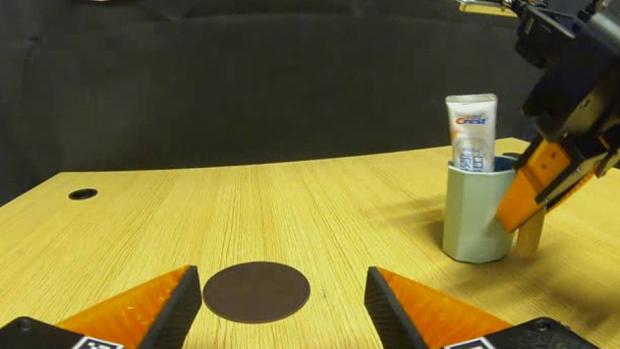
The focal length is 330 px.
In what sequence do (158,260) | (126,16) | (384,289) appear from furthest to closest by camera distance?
(126,16), (158,260), (384,289)

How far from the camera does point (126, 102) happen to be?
52.8 cm

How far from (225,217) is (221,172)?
194mm

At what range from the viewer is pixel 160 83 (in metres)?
0.529

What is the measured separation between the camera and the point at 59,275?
26.0 centimetres

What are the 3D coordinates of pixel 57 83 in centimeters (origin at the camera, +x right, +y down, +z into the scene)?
(-49.4, -18.5, 47.4)

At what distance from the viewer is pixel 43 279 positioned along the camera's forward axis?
244 millimetres

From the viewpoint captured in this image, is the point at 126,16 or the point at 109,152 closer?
the point at 126,16

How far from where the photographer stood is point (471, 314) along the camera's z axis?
0.106 metres

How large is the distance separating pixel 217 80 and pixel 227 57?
0.172 feet

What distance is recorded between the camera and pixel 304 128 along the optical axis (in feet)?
2.058

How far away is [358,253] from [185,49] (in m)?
0.475

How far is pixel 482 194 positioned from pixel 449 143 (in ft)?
1.607

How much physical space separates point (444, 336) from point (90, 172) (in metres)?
0.702

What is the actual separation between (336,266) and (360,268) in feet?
0.081

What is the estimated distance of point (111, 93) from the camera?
513 millimetres

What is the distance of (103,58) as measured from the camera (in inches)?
18.90

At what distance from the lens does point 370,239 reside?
0.369 meters

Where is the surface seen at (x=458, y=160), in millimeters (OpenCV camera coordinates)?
(147, -12, 298)

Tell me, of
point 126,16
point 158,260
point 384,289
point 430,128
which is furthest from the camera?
point 430,128

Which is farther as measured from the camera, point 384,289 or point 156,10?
point 156,10

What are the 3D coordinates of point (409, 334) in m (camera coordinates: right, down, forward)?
(0.036, 0.065, 0.098)

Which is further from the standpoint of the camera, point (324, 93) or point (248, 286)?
point (324, 93)
